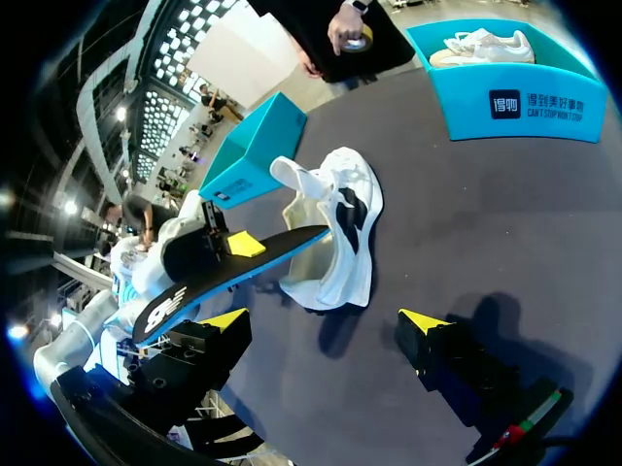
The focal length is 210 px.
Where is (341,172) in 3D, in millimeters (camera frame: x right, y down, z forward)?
(25, -99, 292)

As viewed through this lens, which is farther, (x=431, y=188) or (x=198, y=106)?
(x=198, y=106)

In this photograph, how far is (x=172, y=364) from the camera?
45 mm

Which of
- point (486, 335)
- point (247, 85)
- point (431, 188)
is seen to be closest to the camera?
point (486, 335)

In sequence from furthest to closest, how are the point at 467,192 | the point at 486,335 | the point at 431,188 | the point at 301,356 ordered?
the point at 301,356 → the point at 431,188 → the point at 467,192 → the point at 486,335

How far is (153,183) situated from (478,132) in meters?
7.72

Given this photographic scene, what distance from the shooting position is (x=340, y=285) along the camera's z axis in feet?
0.80

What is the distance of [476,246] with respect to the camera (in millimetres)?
210

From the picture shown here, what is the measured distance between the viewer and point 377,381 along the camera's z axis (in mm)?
225

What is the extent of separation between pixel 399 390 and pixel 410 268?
0.17 metres

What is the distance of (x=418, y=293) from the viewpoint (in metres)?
0.24

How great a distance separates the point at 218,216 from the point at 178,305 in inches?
5.90

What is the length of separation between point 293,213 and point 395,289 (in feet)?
0.58

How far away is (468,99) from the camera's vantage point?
18.2cm

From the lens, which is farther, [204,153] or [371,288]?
[204,153]

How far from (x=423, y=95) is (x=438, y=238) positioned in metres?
0.35

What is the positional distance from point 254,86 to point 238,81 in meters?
0.50

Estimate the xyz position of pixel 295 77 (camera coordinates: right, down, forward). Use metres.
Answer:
(-0.685, -3.858, 3.718)

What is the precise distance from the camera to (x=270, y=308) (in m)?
0.40

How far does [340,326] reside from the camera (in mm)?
293

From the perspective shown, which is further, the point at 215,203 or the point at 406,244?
the point at 215,203

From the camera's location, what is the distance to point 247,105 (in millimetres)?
4769

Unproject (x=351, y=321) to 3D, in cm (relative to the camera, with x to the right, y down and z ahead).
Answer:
(4.0, 12.4, 28.5)
